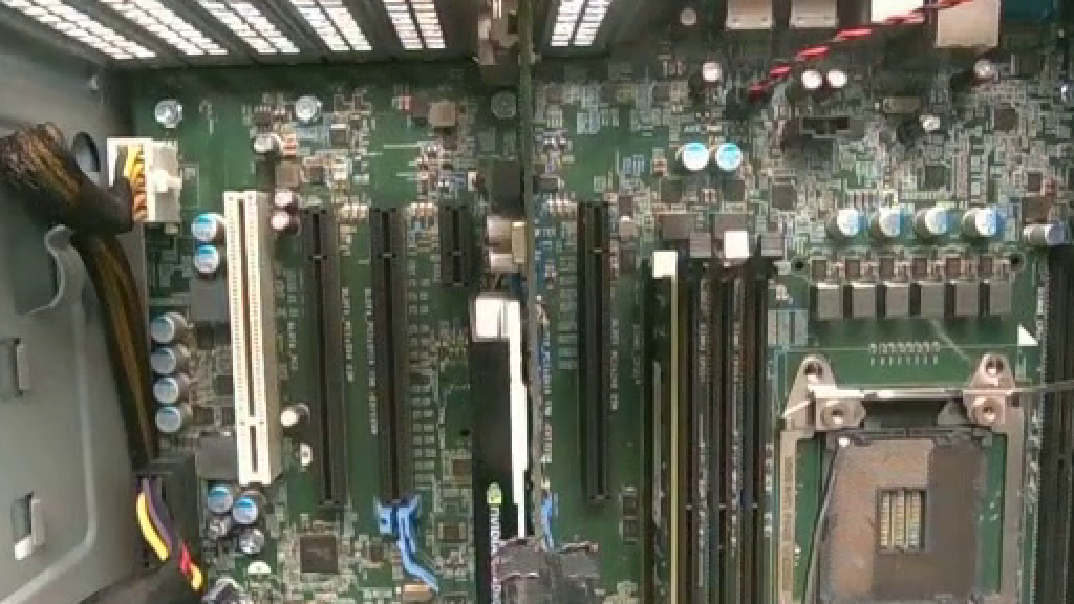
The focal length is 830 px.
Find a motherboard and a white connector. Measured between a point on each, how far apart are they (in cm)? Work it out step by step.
Motherboard: pixel (657, 382), depth ≈ 23.9 cm
White connector: pixel (246, 217), depth ≈ 23.7 cm
Offset in the image plane ≈ 12.7 cm
Depth offset = 23.9 − 23.7 = 0.2 cm
Straight-line distance = √(offset in the image plane² + depth offset²) = √(12.7² + 0.2²) = 12.7 cm
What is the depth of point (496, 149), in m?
0.247
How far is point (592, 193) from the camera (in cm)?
24.9
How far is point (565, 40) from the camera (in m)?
0.228
